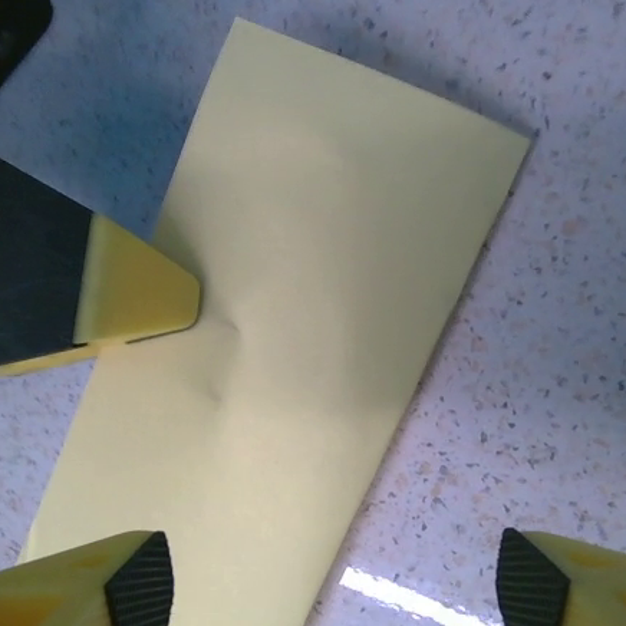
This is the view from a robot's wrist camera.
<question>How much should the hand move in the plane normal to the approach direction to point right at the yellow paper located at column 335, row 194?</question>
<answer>You'd move 1 millimeter to the right and 40 millimeters up.</answer>
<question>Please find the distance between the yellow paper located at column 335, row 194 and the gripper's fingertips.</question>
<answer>Estimated at 111 millimeters.</answer>
